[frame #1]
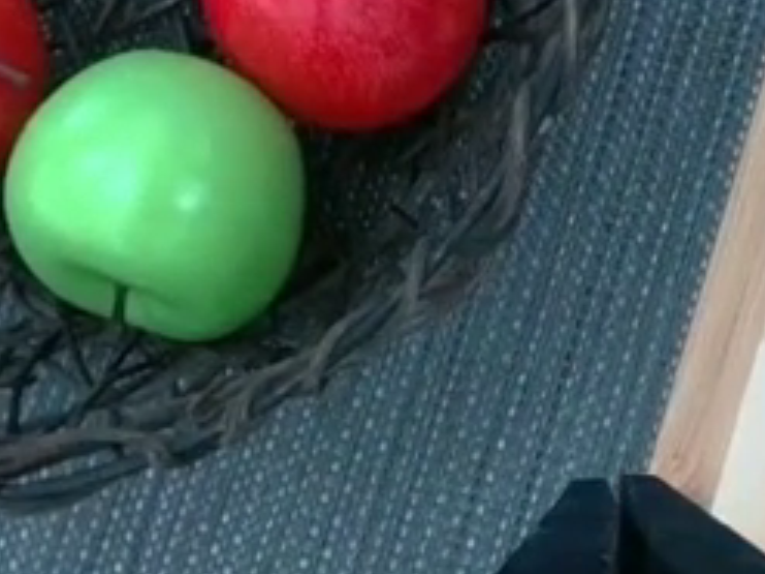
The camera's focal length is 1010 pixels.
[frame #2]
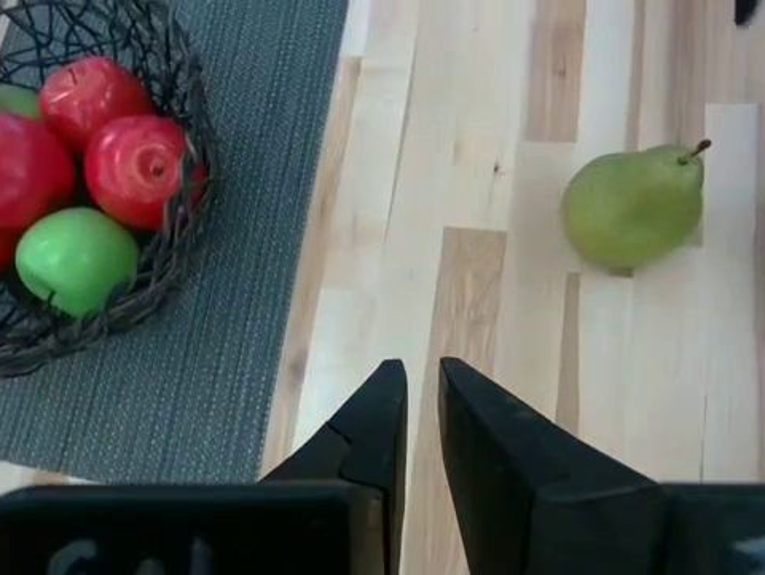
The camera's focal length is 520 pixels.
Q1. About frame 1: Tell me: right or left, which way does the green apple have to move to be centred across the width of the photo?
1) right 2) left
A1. 1)

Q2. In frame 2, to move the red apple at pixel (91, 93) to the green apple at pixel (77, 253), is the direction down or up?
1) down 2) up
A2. 1)

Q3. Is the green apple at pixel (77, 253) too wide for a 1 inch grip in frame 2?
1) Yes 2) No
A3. 1)

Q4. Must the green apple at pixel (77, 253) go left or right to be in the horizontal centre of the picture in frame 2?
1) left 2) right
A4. 2)

